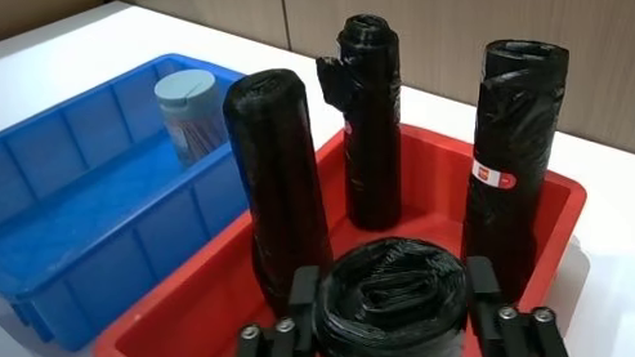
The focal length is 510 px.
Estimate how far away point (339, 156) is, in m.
0.373
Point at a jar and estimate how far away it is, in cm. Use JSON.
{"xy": [192, 111], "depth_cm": 41.0}
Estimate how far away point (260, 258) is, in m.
0.296
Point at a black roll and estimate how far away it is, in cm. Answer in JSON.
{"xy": [392, 308], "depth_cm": 13.8}
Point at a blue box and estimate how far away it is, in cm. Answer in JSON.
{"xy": [49, 199], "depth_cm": 42.3}
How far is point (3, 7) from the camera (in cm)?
70.1
